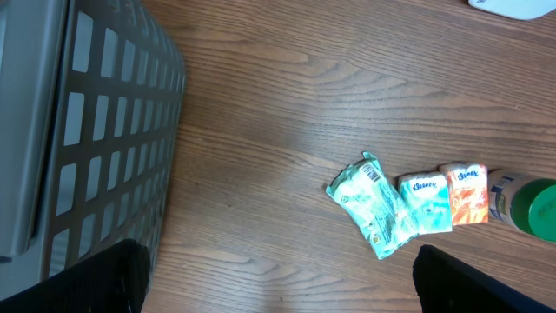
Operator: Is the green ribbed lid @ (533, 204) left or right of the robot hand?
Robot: Right, judging by the image.
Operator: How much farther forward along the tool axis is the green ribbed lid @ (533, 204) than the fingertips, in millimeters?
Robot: Around 174 mm to go.
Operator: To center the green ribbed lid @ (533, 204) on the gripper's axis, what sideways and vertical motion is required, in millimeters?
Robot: The gripper should go 271 mm to the right and 103 mm down.
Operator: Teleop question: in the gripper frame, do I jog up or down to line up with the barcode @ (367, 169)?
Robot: In the gripper frame, the vertical direction toward the barcode @ (367, 169) is down.
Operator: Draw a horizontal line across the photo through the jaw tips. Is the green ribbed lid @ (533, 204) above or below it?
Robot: In the photo, the green ribbed lid @ (533, 204) is above the jaw tips.
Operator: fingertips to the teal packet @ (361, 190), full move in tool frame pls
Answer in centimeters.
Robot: The fingertips will meet the teal packet @ (361, 190) after a gripper-frame move of 10.5 cm to the right, 12.3 cm down and 23.2 cm forward.
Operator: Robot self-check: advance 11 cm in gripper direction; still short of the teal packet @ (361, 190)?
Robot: yes
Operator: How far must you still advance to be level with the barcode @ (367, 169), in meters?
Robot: I'd say 0.242 m.
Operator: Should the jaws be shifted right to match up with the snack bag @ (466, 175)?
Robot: yes
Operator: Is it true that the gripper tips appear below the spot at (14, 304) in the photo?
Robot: No.
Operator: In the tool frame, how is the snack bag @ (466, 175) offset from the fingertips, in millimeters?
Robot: In gripper coordinates, the offset from the fingertips to the snack bag @ (466, 175) is 234 mm to the right, 102 mm down and 234 mm forward.
